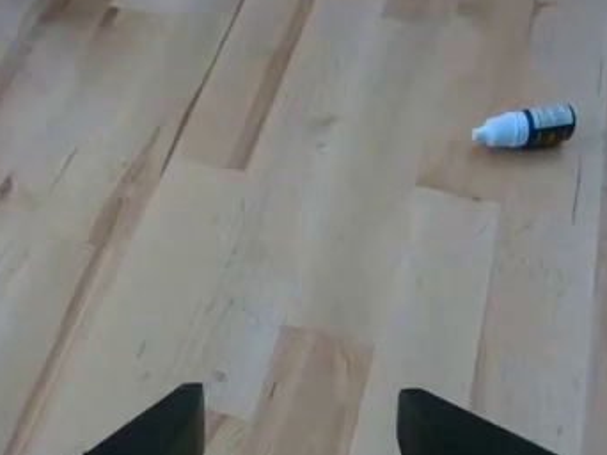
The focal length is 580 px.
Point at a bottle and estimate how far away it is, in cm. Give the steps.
Position in the image: (538, 127)
Endpoints: (472, 136), (576, 121)
Size in the image = √((576 - 472)² + (136 - 121)²) = 105 px
Actual size ≈ 5.0 cm
Distance from the camera = focal length × actual size / size in the image = 580 × 5.0 / 105 = 27.6 cm
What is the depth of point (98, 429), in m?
0.25
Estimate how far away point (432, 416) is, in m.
0.09
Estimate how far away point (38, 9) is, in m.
0.38
